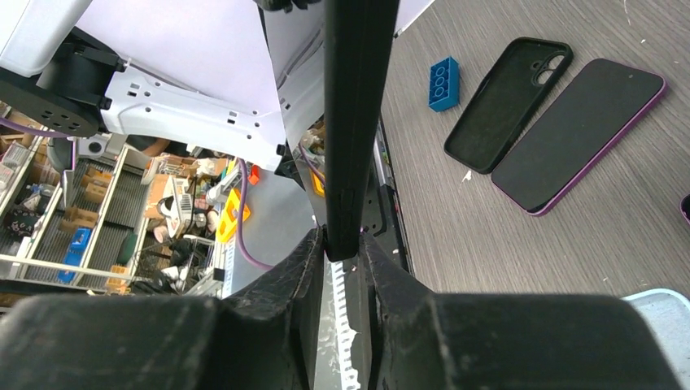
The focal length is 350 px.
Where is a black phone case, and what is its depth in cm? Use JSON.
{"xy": [508, 97], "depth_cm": 38.1}
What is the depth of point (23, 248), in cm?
291.1
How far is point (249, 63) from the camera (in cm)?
69.2
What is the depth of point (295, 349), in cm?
6.5
